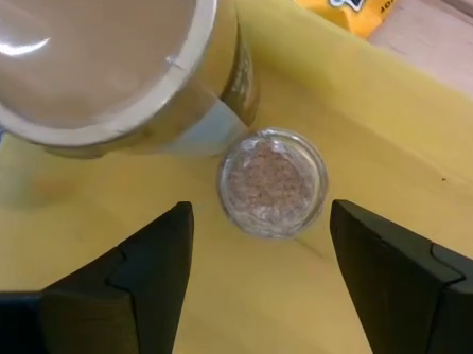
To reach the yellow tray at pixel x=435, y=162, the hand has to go right.
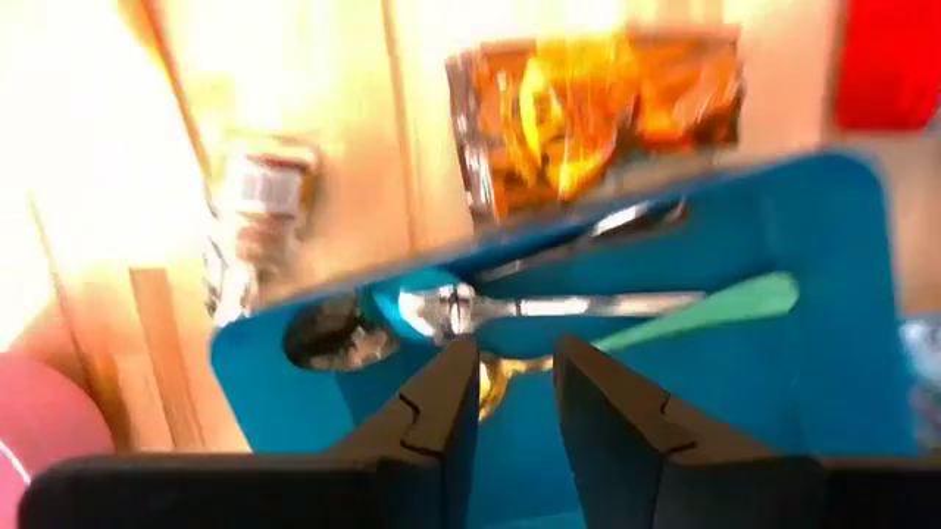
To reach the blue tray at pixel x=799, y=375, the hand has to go right.
